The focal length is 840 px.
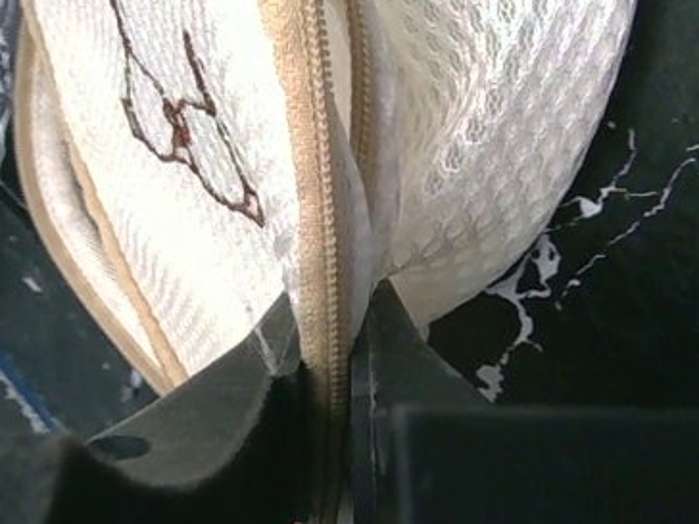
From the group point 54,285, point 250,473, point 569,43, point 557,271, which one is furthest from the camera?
point 54,285

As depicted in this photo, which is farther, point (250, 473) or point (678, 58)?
point (678, 58)

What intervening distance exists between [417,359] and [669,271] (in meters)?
0.056

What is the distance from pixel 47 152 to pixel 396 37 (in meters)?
0.101

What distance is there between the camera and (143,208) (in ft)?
0.520

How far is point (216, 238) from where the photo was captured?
14.3cm

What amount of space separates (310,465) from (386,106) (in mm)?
45

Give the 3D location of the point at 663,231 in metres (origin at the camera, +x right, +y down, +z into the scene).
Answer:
(0.051, -0.005, 0.134)

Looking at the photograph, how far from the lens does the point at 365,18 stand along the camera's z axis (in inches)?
3.85

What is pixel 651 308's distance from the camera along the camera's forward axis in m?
0.137

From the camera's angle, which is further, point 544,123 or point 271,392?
point 544,123

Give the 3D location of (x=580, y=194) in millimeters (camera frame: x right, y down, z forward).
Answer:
(40, -12, 143)

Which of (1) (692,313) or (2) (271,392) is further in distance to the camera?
(1) (692,313)

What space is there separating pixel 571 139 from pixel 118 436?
0.084 m

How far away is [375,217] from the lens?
10.3 cm

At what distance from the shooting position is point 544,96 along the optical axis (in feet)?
0.399

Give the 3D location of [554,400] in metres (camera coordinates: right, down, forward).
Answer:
(0.038, 0.025, 0.154)

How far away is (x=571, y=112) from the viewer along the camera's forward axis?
0.127m

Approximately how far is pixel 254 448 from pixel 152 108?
0.281ft

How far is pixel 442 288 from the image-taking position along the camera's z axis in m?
0.145

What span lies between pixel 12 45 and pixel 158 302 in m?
0.173

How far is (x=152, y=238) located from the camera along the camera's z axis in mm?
159

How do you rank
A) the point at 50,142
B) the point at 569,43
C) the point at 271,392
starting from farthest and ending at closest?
the point at 50,142, the point at 569,43, the point at 271,392
